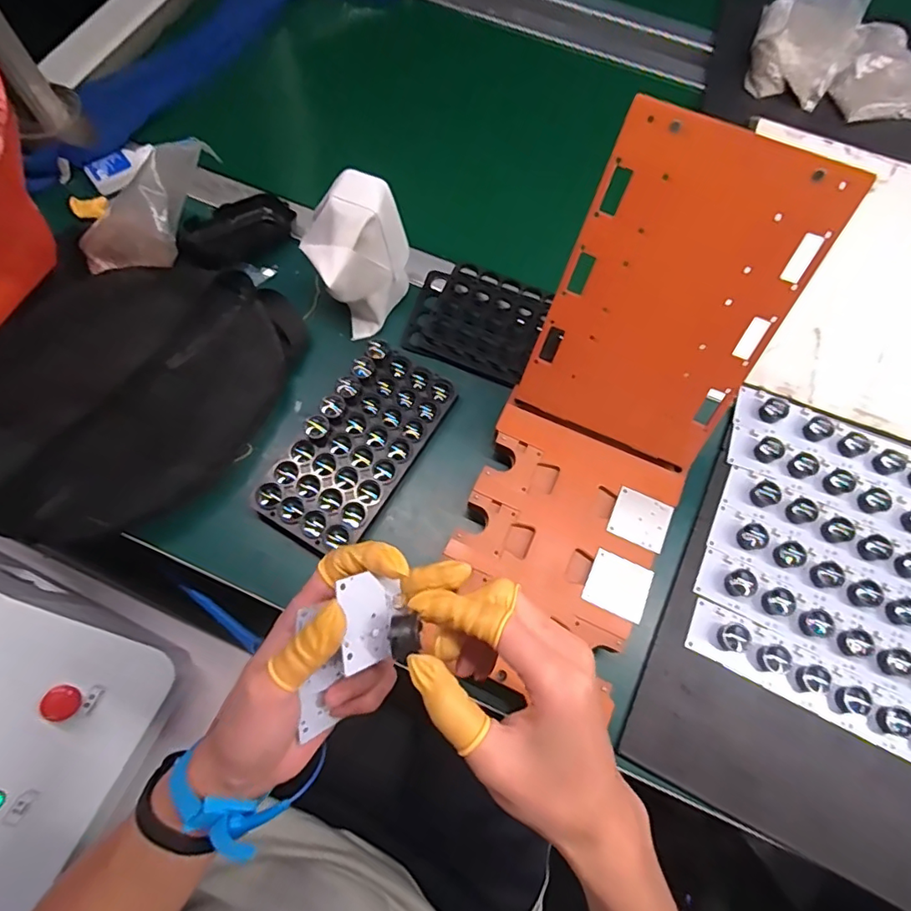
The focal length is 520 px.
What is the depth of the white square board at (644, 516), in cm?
44.3
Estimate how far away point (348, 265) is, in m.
0.455
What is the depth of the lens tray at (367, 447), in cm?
47.3
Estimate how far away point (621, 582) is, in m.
0.422
